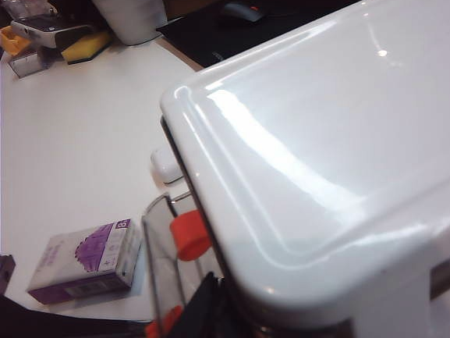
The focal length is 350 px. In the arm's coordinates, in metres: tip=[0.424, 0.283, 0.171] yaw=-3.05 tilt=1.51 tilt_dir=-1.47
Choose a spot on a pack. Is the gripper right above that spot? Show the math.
Pack: at (86, 261)
Spot straight below the gripper: (220, 287)
Error right in the image ≈ -0.147 m
Error up in the image ≈ 0.115 m
Image right, in the arm's axes = (cos(yaw), sin(yaw)) = (cos(-3.05), sin(-3.05)) = (-0.996, -0.091)
Image up, in the arm's axes = (-sin(yaw), cos(yaw)) = (0.091, -0.996)
Move = error right × image right + error up × image up = -0.147 × (-0.996, -0.091) + 0.115 × (0.091, -0.996) = (0.157, -0.101) m
Goal = tip + move = (0.424, 0.283) + (0.157, -0.101) = (0.581, 0.182) m
Length of the move = √(0.157² + (-0.101)²) = 0.187 m
Lined up (within 0.02 m)? 0.187 ≥ 0.02, so no
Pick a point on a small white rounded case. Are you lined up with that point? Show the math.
Small white rounded case: at (165, 165)
Spot straight below the gripper: (220, 287)
Error right in the image ≈ -0.112 m
Error up in the image ≈ 0.231 m
Image right, in the arm's axes = (cos(yaw), sin(yaw)) = (cos(-3.05), sin(-3.05)) = (-0.996, -0.091)
Image up, in the arm's axes = (-sin(yaw), cos(yaw)) = (0.091, -0.996)
Move = error right × image right + error up × image up = -0.112 × (-0.996, -0.091) + 0.231 × (0.091, -0.996) = (0.133, -0.220) m
Goal = tip + move = (0.424, 0.283) + (0.133, -0.220) = (0.557, 0.063) m
Length of the move = √(0.133² + (-0.220)²) = 0.257 m
Lined up (within 0.02 m)? 0.257 ≥ 0.02, so no
